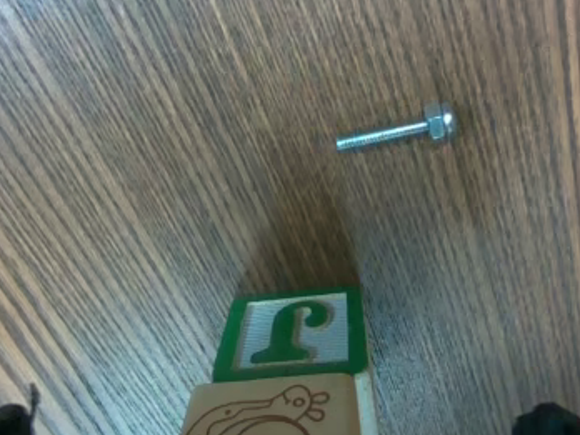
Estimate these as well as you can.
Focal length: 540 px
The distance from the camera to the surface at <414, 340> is 129 millimeters.
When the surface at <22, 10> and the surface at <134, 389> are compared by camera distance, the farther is the surface at <134, 389>.
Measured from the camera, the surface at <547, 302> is 123 millimeters away.
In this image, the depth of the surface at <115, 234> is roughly 120 millimeters.
